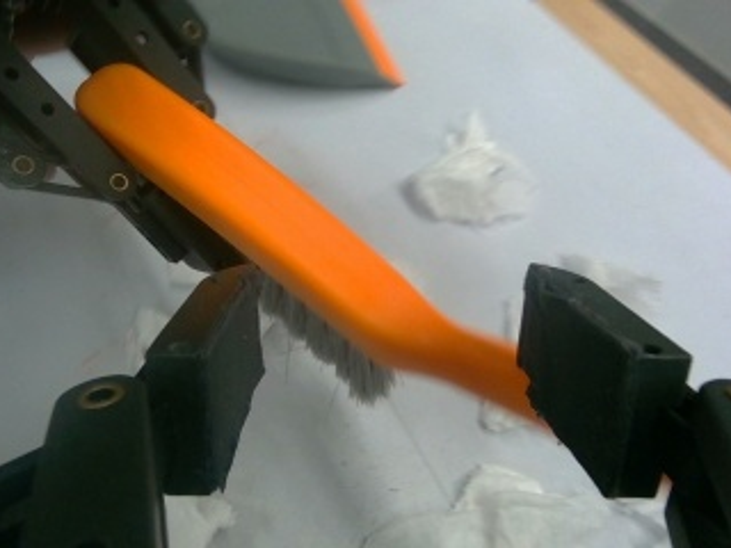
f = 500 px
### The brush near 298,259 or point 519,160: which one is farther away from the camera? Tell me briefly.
Point 519,160, it's more distant.

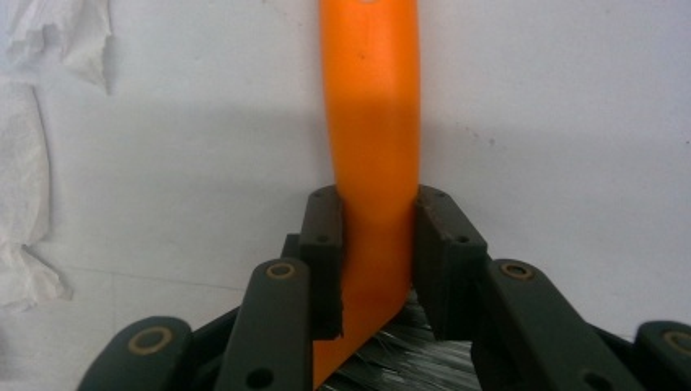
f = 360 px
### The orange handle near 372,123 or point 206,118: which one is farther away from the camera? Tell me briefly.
Point 206,118, it's more distant.

